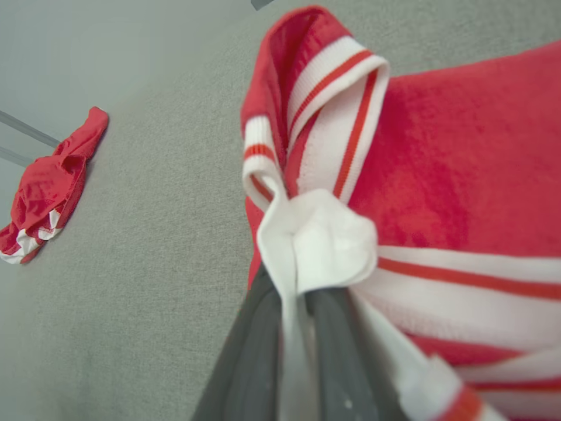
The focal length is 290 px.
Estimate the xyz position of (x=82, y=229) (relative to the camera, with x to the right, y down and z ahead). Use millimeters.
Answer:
(-242, 23, 353)

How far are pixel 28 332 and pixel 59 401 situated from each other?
0.401 feet

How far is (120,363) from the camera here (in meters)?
0.24

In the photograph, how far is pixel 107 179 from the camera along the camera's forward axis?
0.37 metres

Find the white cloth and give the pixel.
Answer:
(317, 240)

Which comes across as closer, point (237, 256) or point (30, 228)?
point (237, 256)

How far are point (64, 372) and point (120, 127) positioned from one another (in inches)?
12.55

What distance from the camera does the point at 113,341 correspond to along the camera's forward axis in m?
0.25

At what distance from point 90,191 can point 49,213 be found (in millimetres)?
76

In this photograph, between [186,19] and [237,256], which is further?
[186,19]

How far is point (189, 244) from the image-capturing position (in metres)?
0.23

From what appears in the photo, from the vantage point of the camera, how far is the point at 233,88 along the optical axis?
0.30 metres

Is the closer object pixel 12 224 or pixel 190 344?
pixel 190 344

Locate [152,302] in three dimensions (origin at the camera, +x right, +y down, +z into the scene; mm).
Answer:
(-104, 75, 236)

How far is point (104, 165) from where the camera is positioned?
39.5 cm

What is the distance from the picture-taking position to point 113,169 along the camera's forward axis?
1.219 feet

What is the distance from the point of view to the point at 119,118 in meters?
0.45

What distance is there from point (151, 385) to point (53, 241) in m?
0.30
